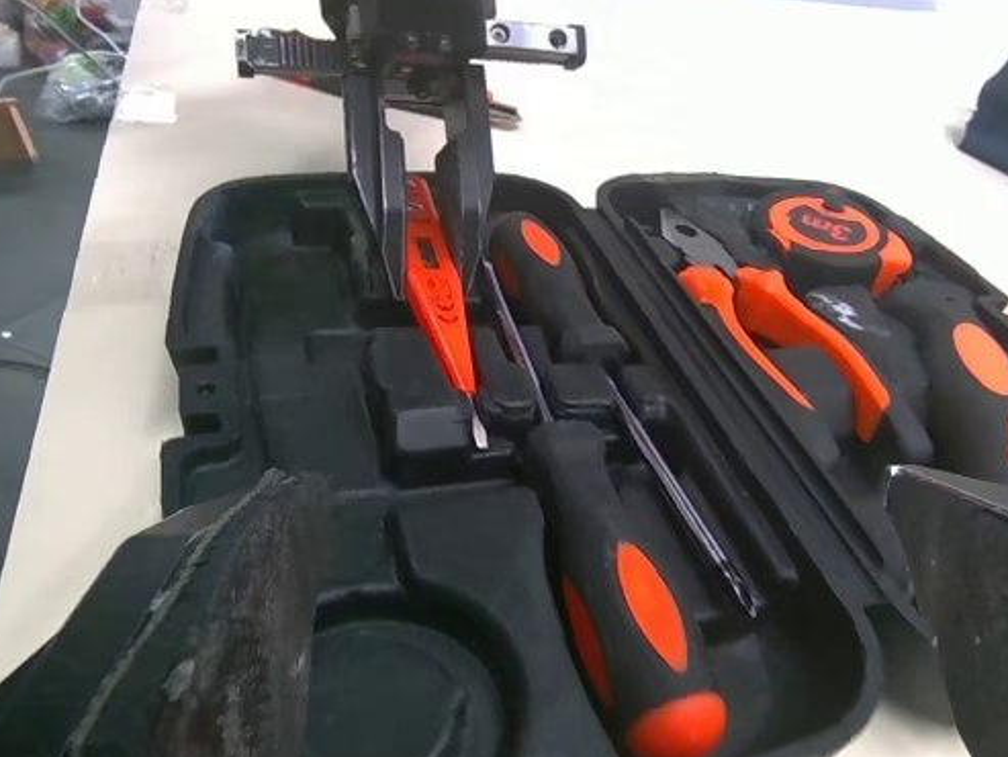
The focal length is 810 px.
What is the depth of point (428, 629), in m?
0.180
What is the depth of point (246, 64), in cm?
25.0
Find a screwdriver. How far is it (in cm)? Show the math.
Position in the image: (436, 293)
Edges: (415, 318), (465, 310)
Size in pixels = sqrt((465 - 415)**2 + (318 - 310)**2) = 51 px
Physical size ~ 1.6 cm
Depth = focal length * physical size / size in pixels = 810 * 1.6 / 51 = 25.4 cm
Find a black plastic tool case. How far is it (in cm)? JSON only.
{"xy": [459, 749], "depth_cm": 15.9}
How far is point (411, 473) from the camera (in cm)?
22.0
